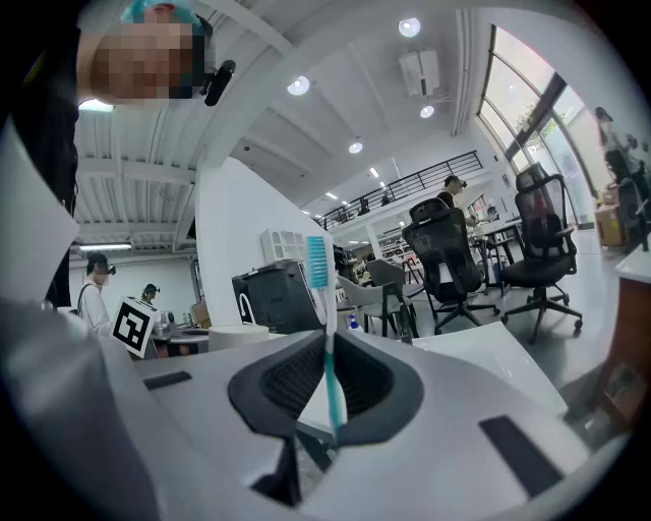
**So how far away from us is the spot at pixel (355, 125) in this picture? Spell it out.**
Four hundred eighty-three centimetres.

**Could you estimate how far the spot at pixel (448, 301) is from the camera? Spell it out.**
One hundred four centimetres.

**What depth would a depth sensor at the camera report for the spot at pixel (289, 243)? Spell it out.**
Three hundred sixteen centimetres.

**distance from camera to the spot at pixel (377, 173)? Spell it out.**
Six hundred nineteen centimetres.

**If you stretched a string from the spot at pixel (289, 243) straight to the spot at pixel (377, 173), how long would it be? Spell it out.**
Five hundred forty-seven centimetres.

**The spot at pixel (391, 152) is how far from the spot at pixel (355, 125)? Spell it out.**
One hundred seventy-six centimetres.

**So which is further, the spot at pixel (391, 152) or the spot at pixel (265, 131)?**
The spot at pixel (391, 152).

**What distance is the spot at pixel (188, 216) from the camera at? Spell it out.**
Two hundred twenty centimetres.

